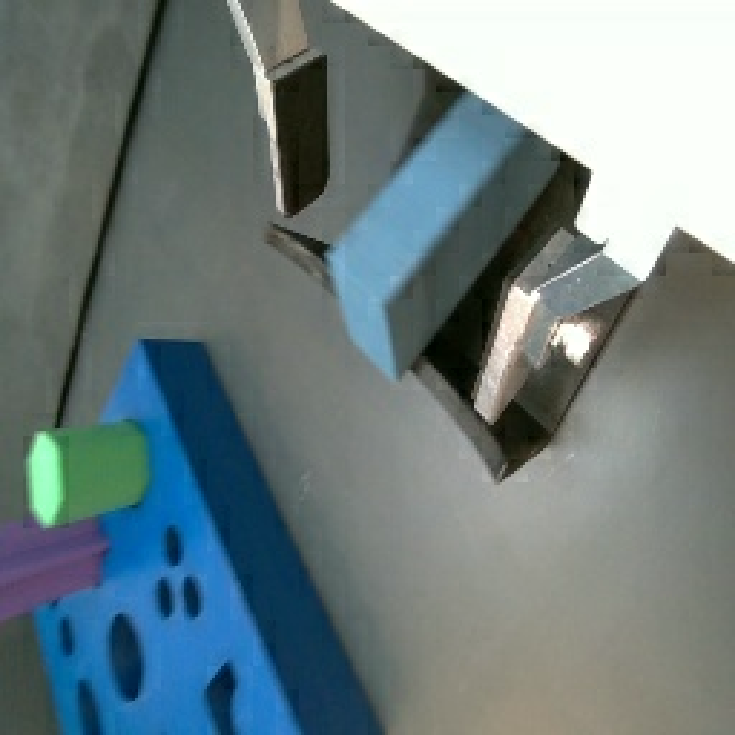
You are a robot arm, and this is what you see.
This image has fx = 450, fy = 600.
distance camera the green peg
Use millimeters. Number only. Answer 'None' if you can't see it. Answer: 252
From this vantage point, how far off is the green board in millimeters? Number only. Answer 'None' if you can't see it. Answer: None
